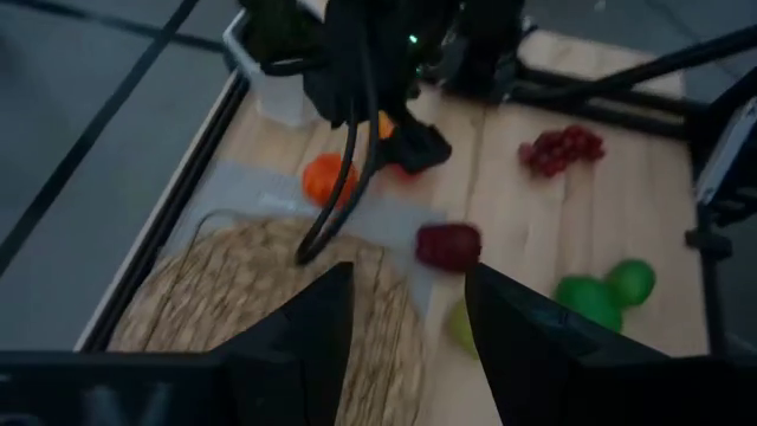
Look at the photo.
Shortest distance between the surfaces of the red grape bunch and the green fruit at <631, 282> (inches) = 5.9
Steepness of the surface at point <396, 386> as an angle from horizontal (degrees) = 1
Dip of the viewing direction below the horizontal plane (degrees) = 65
